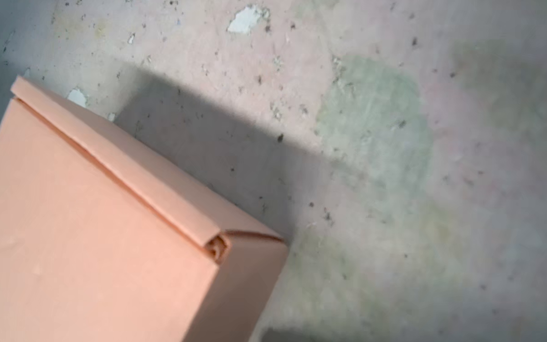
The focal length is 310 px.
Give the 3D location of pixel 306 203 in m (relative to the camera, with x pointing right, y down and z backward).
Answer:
(0.010, 0.010, -0.101)

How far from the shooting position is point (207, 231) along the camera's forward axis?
0.223 ft

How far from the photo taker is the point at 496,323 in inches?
3.07

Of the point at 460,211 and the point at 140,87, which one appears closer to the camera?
the point at 460,211

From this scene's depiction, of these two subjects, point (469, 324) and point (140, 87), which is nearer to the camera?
point (469, 324)

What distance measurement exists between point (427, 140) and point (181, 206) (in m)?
0.070

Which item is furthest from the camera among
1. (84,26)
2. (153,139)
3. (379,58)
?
(84,26)

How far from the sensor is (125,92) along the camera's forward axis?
14.2 cm

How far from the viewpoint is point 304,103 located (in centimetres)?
10.8

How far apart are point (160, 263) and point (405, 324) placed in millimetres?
67

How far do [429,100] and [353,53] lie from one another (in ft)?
0.091

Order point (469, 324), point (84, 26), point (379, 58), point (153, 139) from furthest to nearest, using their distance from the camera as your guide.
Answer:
point (84, 26) > point (153, 139) > point (379, 58) > point (469, 324)

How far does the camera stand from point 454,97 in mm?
92

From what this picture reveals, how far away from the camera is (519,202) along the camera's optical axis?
0.082 m

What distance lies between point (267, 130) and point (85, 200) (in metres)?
0.062

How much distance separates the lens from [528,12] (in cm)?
9.0

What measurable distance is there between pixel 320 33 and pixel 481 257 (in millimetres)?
80

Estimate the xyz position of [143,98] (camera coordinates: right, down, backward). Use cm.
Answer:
(-5.9, -3.0, -13.7)

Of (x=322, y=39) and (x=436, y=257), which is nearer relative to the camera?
(x=436, y=257)

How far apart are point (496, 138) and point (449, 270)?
1.36 inches

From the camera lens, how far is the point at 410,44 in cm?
9.9

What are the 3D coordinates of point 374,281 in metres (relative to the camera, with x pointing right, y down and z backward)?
(0.029, 0.030, -0.089)

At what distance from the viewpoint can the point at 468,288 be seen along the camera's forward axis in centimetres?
8.1
